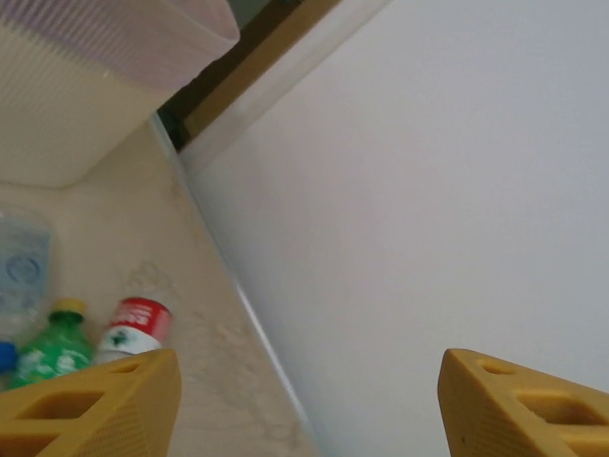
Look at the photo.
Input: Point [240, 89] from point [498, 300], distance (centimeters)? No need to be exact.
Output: 60 centimetres
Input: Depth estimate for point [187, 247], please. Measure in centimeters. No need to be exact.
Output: 65 centimetres
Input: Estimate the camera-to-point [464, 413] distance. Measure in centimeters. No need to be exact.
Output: 8 centimetres
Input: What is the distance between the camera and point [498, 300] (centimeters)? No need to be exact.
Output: 58 centimetres
